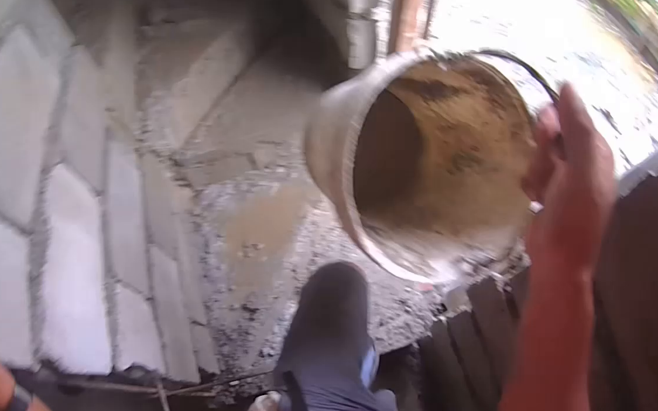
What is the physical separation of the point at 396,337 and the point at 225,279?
0.651 meters

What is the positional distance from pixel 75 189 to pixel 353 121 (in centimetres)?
56.8

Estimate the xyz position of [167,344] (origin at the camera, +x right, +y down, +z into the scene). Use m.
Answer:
(-0.407, 0.344, 0.790)

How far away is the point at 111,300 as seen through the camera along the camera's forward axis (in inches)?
24.06

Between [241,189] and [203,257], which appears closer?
[203,257]

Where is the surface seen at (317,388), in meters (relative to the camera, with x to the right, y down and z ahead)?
(-0.016, 0.294, 0.530)

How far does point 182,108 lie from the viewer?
120.5 centimetres

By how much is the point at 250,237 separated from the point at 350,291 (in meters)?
0.762

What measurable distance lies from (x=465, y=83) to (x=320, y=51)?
1.075 meters

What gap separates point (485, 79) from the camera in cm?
45.1

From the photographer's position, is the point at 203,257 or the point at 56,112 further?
the point at 203,257

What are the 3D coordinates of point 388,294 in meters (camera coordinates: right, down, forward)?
(0.250, 0.365, 1.449)

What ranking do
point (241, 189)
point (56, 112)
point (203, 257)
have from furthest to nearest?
point (241, 189)
point (203, 257)
point (56, 112)

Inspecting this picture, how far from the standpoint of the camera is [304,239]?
136.4cm

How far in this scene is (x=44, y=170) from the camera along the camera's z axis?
0.481 metres

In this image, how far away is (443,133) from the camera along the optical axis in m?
0.689

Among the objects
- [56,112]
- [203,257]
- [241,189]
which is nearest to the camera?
[56,112]

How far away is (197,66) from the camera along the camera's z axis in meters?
1.205

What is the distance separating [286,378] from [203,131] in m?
1.013

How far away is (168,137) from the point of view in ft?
3.816

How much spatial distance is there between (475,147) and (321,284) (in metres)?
0.376

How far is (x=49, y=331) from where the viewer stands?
0.392 m
